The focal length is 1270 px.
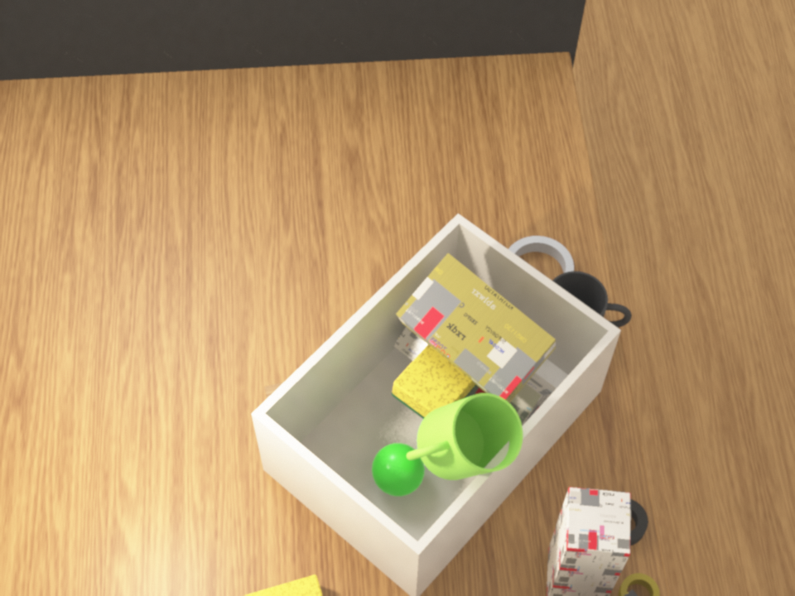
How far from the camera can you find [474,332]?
1.531 meters

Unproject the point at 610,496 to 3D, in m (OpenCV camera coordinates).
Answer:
(0.236, 0.220, 1.409)

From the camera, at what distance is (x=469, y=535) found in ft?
5.197

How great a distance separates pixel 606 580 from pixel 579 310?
1.084 ft

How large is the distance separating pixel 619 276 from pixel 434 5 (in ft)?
3.590

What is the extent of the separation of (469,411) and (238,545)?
339mm

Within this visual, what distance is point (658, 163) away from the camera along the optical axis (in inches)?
117.09

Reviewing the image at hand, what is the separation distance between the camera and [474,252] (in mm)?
1662

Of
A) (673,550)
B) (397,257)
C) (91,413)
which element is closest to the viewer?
(91,413)

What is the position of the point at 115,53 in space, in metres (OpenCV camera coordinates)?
(-0.429, -0.372, 1.931)

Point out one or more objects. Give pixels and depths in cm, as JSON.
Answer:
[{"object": "box", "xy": [589, 543], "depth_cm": 138.1}]

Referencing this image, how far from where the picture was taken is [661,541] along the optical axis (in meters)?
2.509

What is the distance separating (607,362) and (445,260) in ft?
0.825

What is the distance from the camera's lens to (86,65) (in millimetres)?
1951

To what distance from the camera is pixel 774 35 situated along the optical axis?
3.177 m

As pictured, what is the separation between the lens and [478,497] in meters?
1.482

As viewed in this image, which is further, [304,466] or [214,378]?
[214,378]

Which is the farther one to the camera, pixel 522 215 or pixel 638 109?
pixel 638 109
